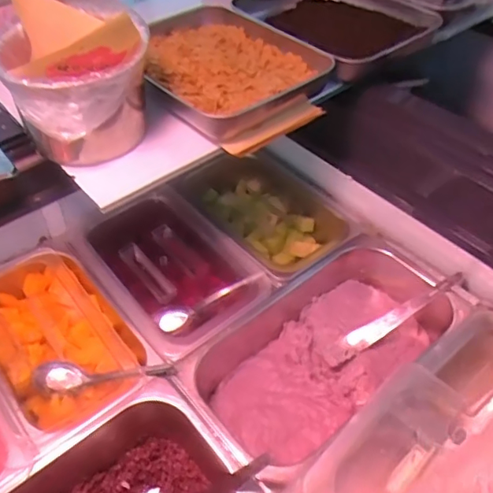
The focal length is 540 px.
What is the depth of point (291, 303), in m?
0.59
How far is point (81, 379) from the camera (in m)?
0.59
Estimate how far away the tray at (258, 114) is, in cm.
66.4
